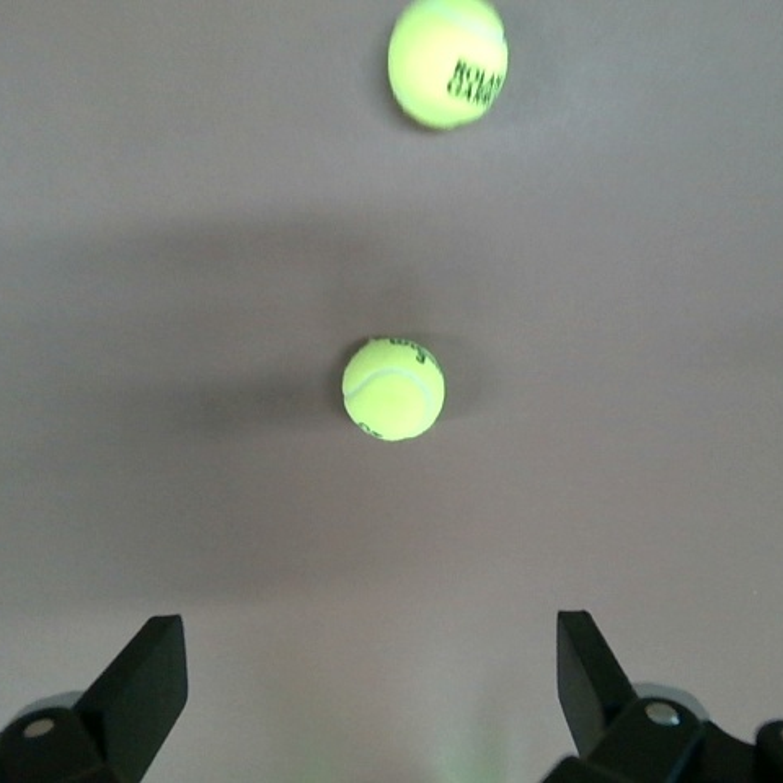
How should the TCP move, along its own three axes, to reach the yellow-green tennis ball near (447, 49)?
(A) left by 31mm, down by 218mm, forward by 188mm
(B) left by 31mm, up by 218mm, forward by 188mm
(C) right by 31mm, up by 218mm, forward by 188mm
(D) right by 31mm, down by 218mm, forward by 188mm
C
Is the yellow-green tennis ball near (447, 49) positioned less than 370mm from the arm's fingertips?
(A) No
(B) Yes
B
